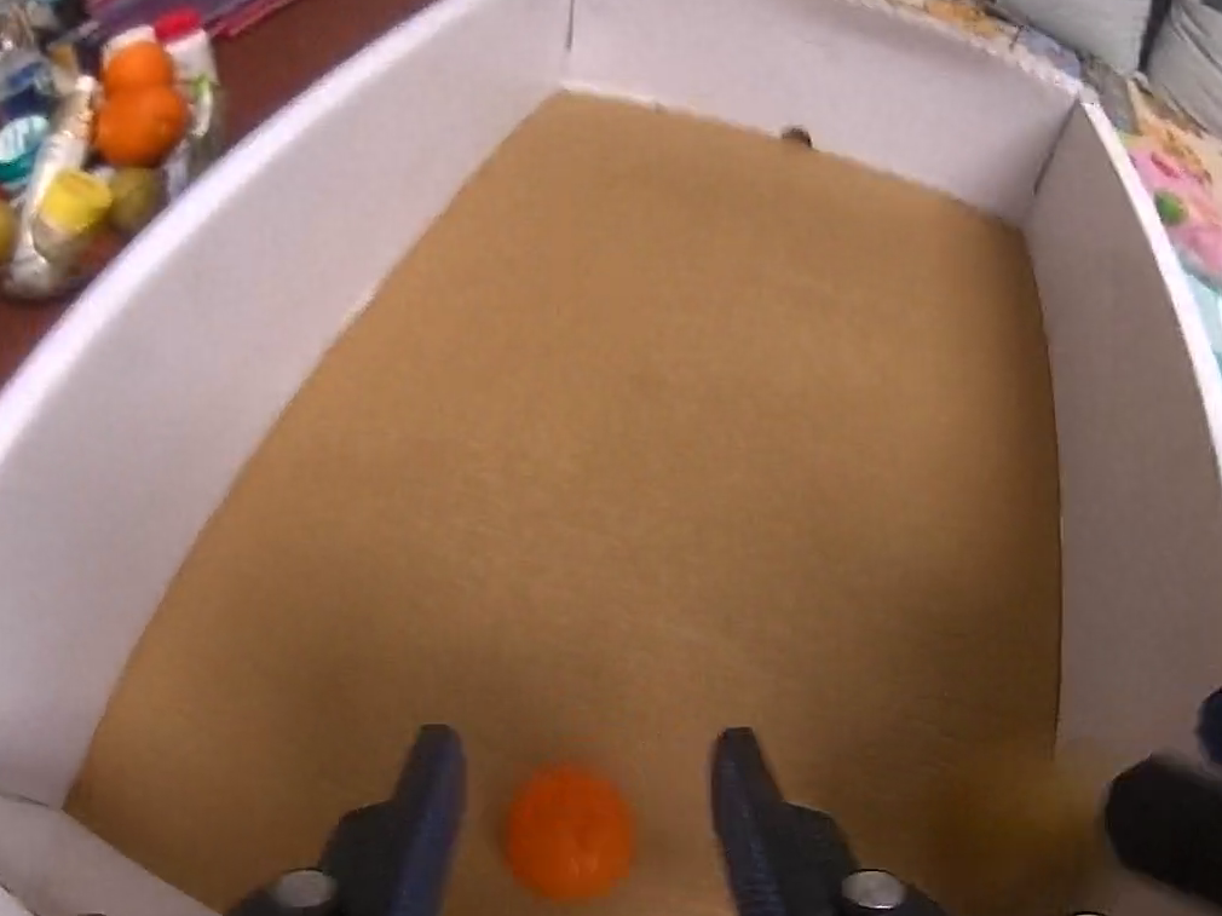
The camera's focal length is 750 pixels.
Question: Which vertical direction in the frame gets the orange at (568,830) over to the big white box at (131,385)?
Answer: up

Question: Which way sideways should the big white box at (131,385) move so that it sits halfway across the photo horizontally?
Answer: right

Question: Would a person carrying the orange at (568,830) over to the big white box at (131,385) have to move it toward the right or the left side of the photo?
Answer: left

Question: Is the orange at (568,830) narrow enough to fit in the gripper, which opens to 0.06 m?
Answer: yep

